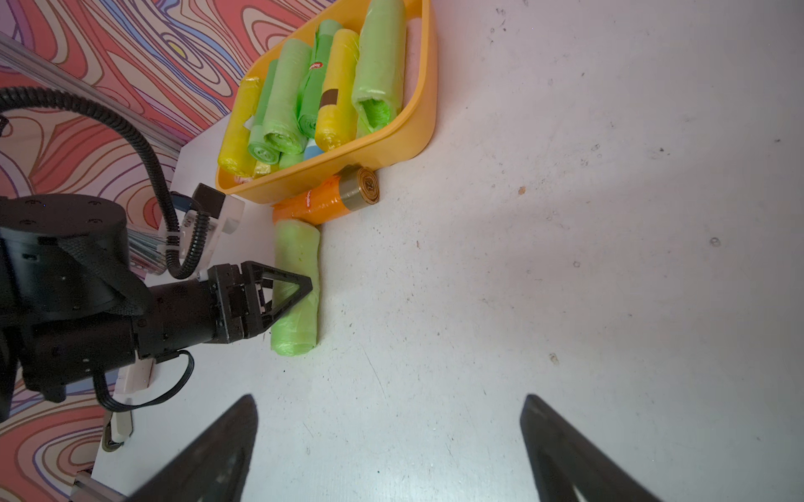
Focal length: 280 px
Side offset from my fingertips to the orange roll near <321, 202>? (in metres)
Left 0.085 m.
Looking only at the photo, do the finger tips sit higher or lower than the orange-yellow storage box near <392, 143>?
Lower.
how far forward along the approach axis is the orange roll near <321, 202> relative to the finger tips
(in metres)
Around 0.272 m.
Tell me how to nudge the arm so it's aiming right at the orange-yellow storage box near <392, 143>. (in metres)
Right 0.001 m; up 0.050 m.
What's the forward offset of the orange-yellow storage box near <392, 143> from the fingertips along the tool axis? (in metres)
Around 0.249 m.
